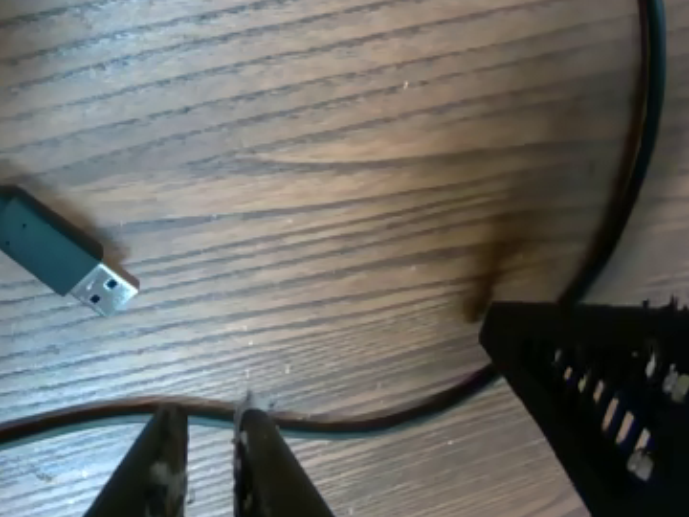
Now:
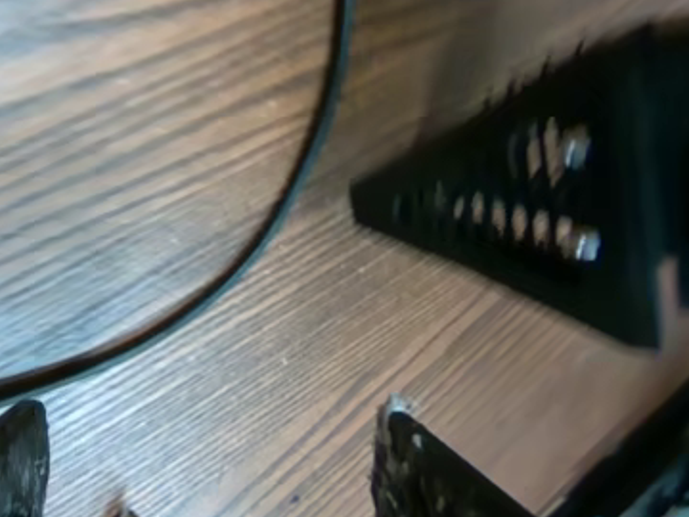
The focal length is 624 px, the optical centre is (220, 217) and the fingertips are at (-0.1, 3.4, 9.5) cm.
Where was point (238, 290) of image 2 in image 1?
[329, 434]
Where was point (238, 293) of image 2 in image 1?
[328, 437]
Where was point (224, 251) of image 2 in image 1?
[329, 392]
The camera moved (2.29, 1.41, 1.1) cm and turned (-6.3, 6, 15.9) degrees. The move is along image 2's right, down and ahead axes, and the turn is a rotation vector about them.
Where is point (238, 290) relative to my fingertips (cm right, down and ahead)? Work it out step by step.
In image 1: (329, 434)
Lens distortion: small
Corrected for the turn = (329, 434) rotated by (6.3, -6, -15.9) degrees = (305, 330)
Parallax in x = 305 − 238 = 67 px
Pixels from centre = 305 − 220 = 85 px
Depth = (focal length × move right − pixels from centre × move ahead) / parallax = (624 × 2.29 − 85 × 1.1) / 67 = (1428.96 − 93.5) / 67 = 1335.46 / 67 = 19.9 cm
Right of the camera = (x − centre x) × depth / focal length = (238 − 220) × 19.9 / 624 = 0.6 cm
Down from the camera = (y − centre y) × depth / focal length = (290 − 217) × 19.9 / 624 = 2.3 cm
From the fingertips = (right, down, depth) − fingertips = (0.6, 2.3, 19.9) − (-0.1, 3.4, 9.5) = (0.7, -1.1, 10.4) cm
Between the fingers? no
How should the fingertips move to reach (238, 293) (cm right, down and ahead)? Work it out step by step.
In image 1: (328, 437)
Lens distortion: small
Corrected for the turn = (328, 437) rotated by (6.3, -6, -15.9) degrees = (304, 333)
Parallax in x = 304 − 238 = 66 px
Pixels from centre = 304 − 220 = 84 px
Depth = (focal length × move right − pixels from centre × move ahead) / parallax = (624 × 2.29 − 84 × 1.1) / 66 = (1428.96 − 92.4) / 66 = 1336.56 / 66 = 20.3 cm
Right of the camera = (x − centre x) × depth / focal length = (238 − 220) × 20.3 / 624 = 0.6 cm
Down from the camera = (y − centre y) × depth / focal length = (293 − 217) × 20.3 / 624 = 2.5 cm
From the fingertips = (right, down, depth) − fingertips = (0.6, 2.5, 20.3) − (-0.1, 3.4, 9.5) = (0.7, -0.9, 10.8) cm
Between the fingers? no
